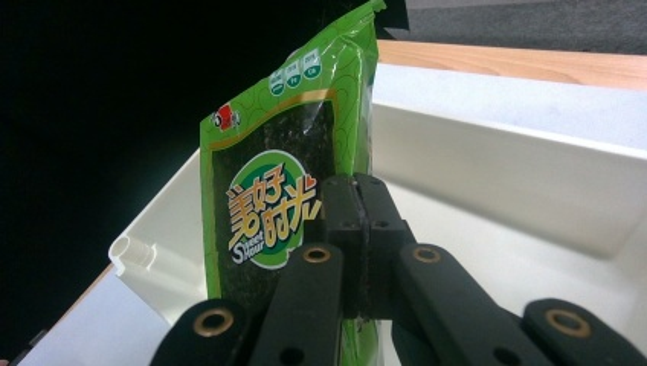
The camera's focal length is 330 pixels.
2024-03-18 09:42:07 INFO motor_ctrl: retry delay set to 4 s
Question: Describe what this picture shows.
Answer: A black robotic gripper is holding a green snack packet with Chinese writing on it, in front of an open white plastic bin.

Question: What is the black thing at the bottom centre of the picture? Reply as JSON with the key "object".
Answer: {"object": "robotic gripper"}

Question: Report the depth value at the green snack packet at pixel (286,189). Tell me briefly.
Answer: 14 cm from the camera.

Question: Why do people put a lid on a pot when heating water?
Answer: The lid keeps the heat in so the water boils sooner.

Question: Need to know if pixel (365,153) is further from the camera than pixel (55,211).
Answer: No

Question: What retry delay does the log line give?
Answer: 4 s

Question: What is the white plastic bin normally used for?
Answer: It is used for holding or storing things.

